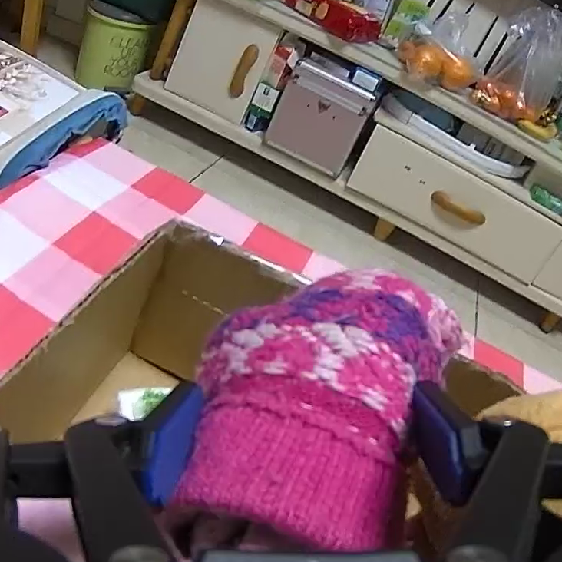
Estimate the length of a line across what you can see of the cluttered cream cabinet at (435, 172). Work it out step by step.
True size ~ 32.3 cm
Opposite edges: (403, 229), (474, 105)
Size in pixels = sqrt((474 - 403)**2 + (229 - 105)**2) = 143 px
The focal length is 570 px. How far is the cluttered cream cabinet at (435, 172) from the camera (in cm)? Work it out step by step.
Depth = focal length * true size / size in pixels = 570 * 32.3 / 143 = 128.7 cm
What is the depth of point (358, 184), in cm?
127.9
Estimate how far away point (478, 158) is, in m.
1.223
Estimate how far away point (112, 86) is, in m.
1.397
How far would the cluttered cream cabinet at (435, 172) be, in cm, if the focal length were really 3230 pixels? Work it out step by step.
Depth = focal length * true size / size in pixels = 3230 * 32.3 / 143 = 729.6 cm
